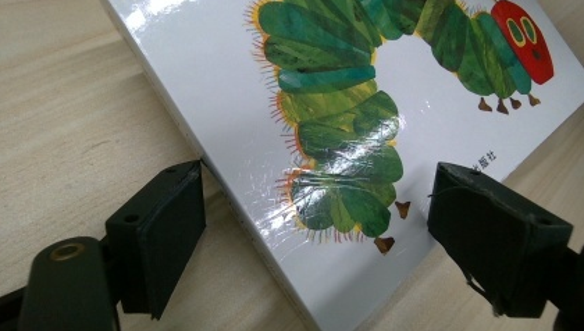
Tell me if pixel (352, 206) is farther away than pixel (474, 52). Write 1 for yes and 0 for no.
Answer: 0
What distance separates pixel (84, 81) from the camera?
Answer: Its depth is about 4.5 inches.
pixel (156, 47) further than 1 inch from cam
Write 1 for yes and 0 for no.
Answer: 1
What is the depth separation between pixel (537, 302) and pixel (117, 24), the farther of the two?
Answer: Roughly 1.0 inches.
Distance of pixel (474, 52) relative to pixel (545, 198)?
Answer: 3.4 inches
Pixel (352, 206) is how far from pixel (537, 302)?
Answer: That's roughly 1.9 inches.
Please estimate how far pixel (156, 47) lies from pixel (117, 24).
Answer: 0.7 inches
